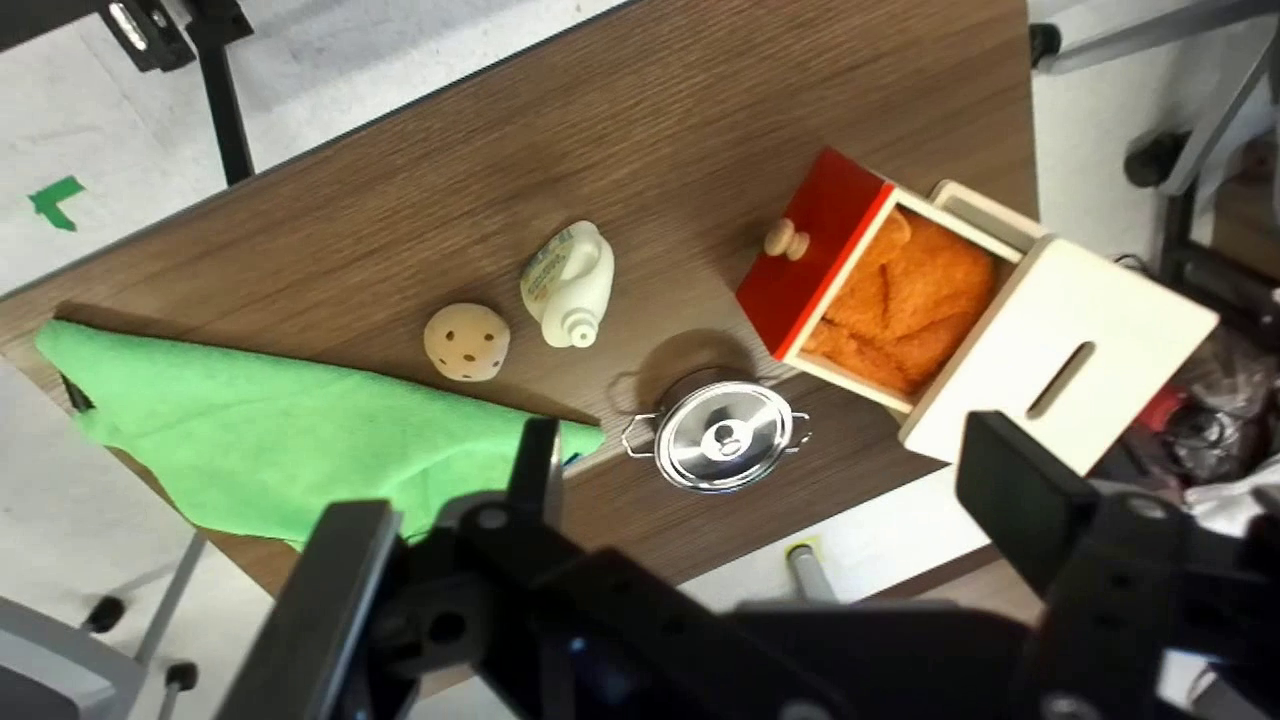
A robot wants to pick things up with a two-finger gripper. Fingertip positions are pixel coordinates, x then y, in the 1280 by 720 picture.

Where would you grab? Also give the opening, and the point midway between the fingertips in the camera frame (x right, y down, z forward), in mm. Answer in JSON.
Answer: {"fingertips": [[415, 328], [513, 341]], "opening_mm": 61, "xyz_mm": [-112, -17, 463]}

